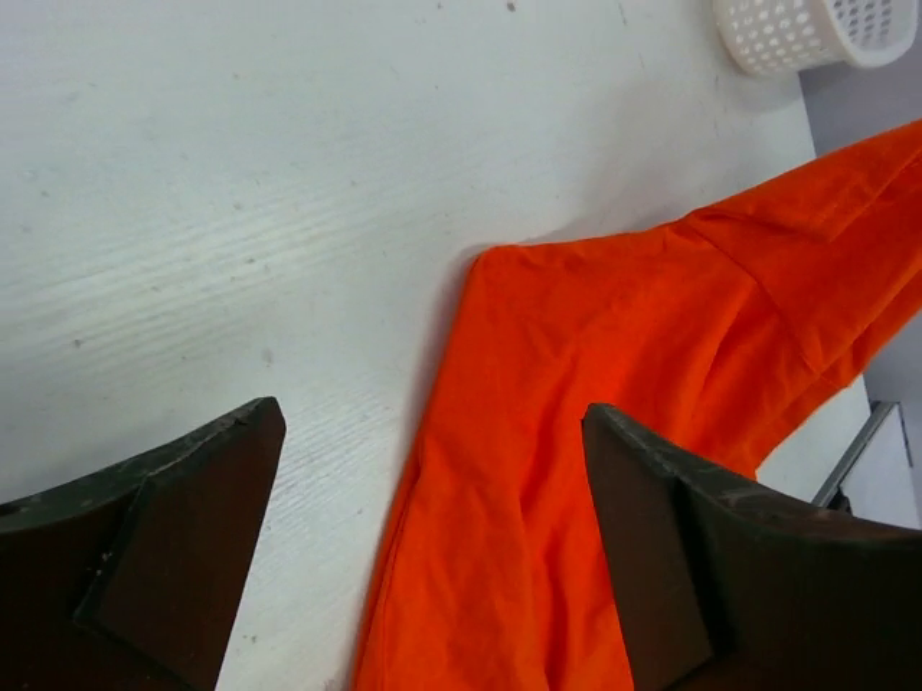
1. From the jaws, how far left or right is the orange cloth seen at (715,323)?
Estimate: 160 mm right.
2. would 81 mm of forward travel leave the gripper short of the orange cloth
Yes.
